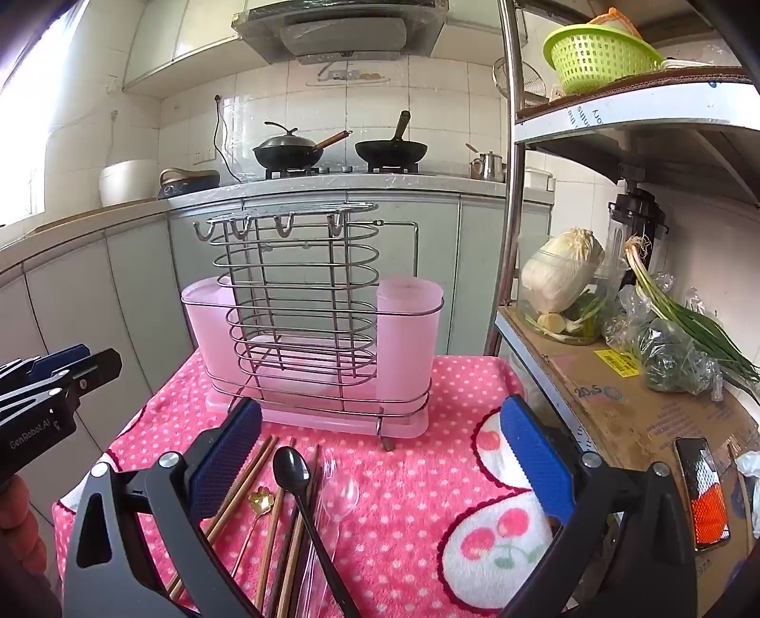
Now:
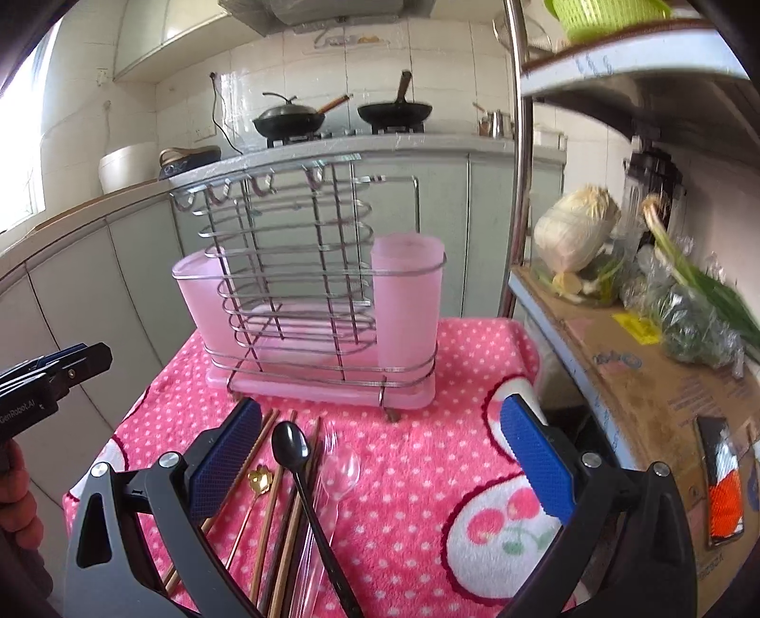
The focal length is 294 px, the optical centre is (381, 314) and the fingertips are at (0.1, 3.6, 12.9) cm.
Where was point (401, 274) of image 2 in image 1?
[403, 314]
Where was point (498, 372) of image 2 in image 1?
[486, 406]
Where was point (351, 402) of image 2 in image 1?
[349, 431]
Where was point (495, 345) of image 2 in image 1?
[483, 381]
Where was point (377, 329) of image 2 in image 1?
[377, 363]
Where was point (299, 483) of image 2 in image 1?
[301, 503]
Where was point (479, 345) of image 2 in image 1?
[468, 381]
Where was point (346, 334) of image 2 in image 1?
[346, 368]
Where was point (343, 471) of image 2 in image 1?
[342, 494]
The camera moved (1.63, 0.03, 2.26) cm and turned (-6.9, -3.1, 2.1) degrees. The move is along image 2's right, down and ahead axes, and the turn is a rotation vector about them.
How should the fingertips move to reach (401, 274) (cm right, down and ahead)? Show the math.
Match in image 1: (403, 314)
Lens distortion: small
With the camera's turn undone = (403, 314) rotated by (6.9, 3.1, -2.1) degrees = (419, 277)
Shift in x = 419 − 401 = 18 px
Pixels from centre = 419 − 381 = 38 px
Depth = (focal length × move right − pixels from centre × move ahead) ÷ shift = (294 × 1.63 − 38 × 2.26) ÷ 18 = (479.22 − 85.88) ÷ 18 = 393.34 ÷ 18 = 21.9 cm
Right of the camera = (x − centre x) × depth ÷ focal length = (401 − 381) × 21.9 ÷ 294 = 1.5 cm
Down from the camera = (y − centre y) × depth ÷ focal length = (274 − 314) × 21.9 ÷ 294 = -3.0 cm
Offset = (right, down, depth) − fingertips = (1.5, -3.0, 21.9) − (0.1, 3.6, 12.9) = (1.4, -6.6, 9.0) cm
Would the fingertips close on that exact spot? no
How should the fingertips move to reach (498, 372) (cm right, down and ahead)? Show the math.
Match in image 1: (486, 406)
Lens distortion: small
With the camera's turn undone = (486, 406) rotated by (6.9, 3.1, -2.1) degrees = (504, 366)
Shift in x = 504 − 498 = 6 px, too small to triangulate
Depth by eye ≈ 31.8 cm
Right of the camera ≈ 13.6 cm
Down from the camera ≈ 6.8 cm
Offset = (right, down, depth) − fingertips = (13.6, 6.8, 31.8) − (0.1, 3.6, 12.9) = (13.5, 3.2, 18.9) cm
Would the fingertips close on that exact spot? no
